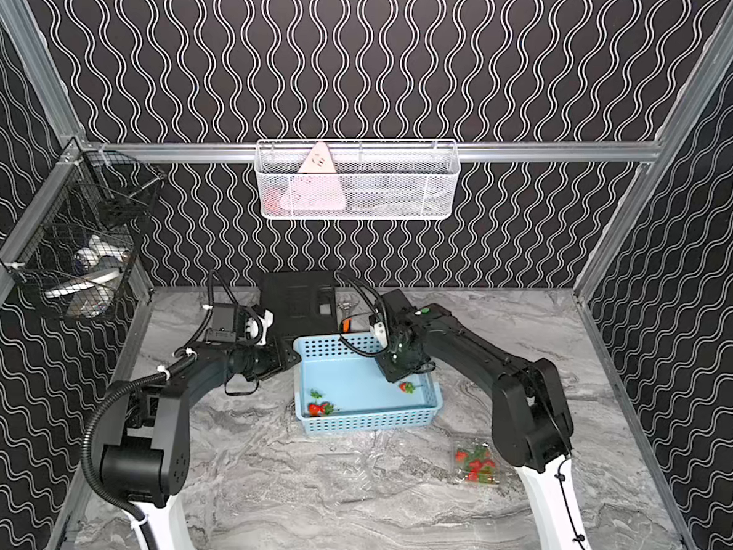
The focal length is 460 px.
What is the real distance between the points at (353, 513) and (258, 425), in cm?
27.3
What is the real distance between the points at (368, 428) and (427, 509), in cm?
19.4
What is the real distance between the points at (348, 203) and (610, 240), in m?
0.661
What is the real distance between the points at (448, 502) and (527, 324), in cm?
52.3
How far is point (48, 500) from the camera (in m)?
0.875
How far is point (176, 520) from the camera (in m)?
0.591
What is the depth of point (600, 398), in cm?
101.9
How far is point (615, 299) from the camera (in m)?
1.134
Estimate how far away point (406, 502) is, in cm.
87.7
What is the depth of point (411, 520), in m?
0.856
